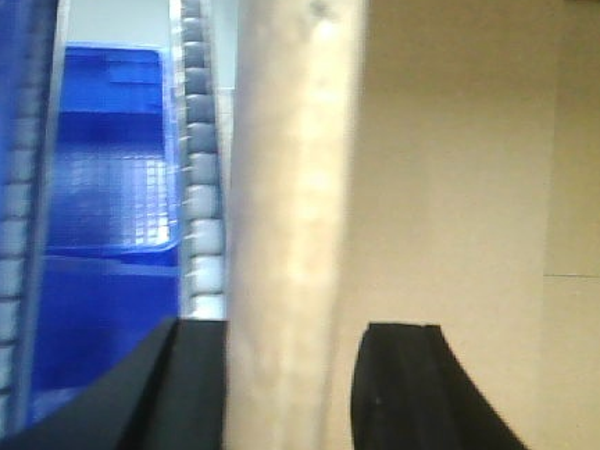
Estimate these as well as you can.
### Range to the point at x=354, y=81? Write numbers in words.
eight centimetres

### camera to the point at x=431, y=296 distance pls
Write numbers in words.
thirty-one centimetres

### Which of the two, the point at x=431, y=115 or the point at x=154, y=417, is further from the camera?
the point at x=431, y=115

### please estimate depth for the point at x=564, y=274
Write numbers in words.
thirty-four centimetres

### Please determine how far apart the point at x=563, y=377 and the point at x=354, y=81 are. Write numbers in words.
thirty centimetres

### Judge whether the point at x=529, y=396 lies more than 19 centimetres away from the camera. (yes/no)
yes

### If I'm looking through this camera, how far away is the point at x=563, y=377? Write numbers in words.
thirty-four centimetres

